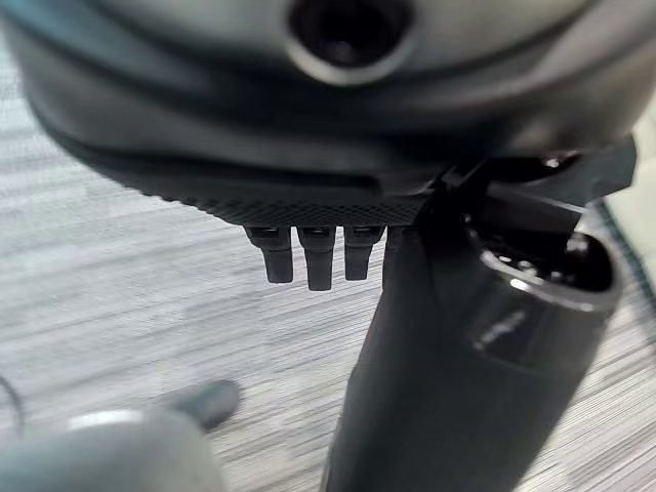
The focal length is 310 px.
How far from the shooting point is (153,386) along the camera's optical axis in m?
0.470

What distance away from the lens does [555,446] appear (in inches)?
23.40

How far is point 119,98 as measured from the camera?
0.048m

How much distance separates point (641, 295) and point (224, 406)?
3.032ft

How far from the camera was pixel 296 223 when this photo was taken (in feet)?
0.293

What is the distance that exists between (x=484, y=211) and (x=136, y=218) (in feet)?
1.942

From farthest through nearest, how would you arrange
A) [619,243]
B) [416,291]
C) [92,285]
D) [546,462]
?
[619,243], [546,462], [92,285], [416,291]

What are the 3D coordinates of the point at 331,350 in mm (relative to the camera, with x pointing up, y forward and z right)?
(-159, 538, -19)

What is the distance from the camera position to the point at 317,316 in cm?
54.7

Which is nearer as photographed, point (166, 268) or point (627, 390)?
point (166, 268)

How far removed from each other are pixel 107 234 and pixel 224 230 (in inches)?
7.12

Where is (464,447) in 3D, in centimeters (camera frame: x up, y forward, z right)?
(-3.9, 6.5, 2.5)

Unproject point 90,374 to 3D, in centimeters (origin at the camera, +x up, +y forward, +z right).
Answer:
(-17.2, 45.9, -37.3)

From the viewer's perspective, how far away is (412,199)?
0.235 ft

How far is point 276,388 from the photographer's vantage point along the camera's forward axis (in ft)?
1.651

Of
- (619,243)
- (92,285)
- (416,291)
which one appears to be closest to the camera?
(416,291)

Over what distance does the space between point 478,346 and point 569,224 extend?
0.100ft

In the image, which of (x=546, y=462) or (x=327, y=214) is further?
(x=546, y=462)

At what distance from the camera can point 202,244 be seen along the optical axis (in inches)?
21.00

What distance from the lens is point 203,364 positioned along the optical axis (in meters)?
0.491

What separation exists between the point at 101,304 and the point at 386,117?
58.7cm

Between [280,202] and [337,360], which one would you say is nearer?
[280,202]

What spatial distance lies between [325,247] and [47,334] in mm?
551
